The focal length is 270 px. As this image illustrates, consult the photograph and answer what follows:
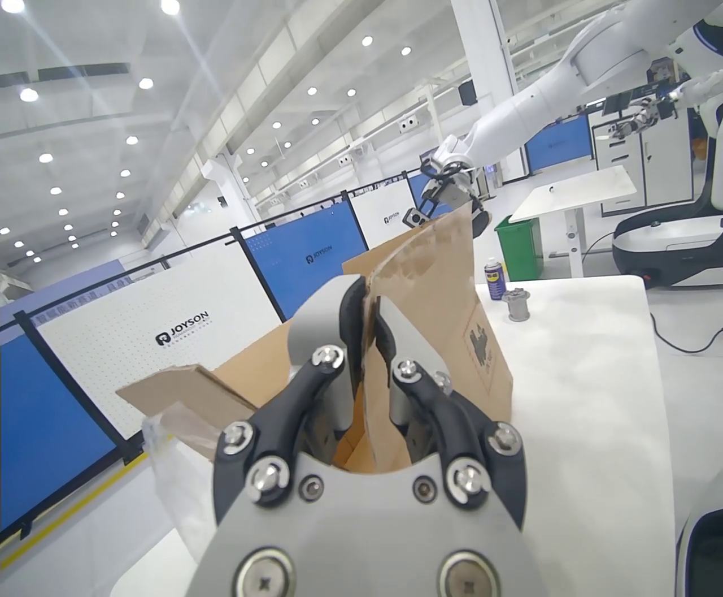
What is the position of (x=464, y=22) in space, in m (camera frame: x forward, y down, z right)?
(5.371, -5.932, 2.011)

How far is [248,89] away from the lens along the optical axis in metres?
8.160

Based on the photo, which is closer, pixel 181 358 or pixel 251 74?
pixel 181 358

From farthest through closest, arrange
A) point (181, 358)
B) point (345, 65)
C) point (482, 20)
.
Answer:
point (345, 65) → point (482, 20) → point (181, 358)

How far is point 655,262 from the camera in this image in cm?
131.3

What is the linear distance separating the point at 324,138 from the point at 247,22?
11.781 feet

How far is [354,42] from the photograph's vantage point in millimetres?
7484

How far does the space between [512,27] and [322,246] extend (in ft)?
26.600

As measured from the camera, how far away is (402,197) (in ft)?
13.044

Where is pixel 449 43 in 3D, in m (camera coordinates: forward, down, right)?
(6.895, -6.880, 2.135)

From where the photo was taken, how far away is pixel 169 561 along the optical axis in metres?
0.370

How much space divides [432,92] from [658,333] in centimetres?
857.3

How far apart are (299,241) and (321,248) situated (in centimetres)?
27.3

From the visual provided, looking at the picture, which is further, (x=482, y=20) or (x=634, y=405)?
(x=482, y=20)

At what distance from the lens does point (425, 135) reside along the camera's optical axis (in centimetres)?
805.7

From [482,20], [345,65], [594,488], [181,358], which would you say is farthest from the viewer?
[345,65]

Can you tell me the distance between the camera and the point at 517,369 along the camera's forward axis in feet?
1.608

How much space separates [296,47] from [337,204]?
716.7 cm

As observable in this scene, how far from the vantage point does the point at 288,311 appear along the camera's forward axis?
8.960 feet

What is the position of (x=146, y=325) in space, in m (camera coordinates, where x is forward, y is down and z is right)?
(1.898, 0.201, -1.630)

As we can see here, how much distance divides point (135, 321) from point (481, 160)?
7.700 ft

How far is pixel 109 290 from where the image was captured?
1.836 metres

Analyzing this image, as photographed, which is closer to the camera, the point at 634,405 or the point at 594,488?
the point at 594,488
